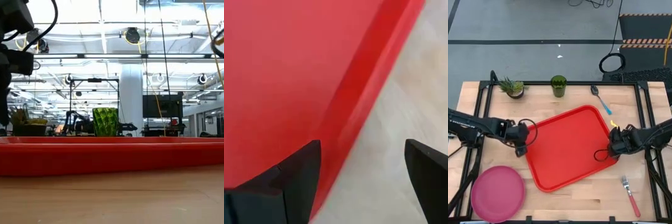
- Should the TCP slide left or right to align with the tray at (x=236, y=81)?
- Hmm, left.
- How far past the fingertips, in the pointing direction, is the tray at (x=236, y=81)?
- It's 2.9 cm.
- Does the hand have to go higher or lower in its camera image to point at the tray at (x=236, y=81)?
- The answer is up.
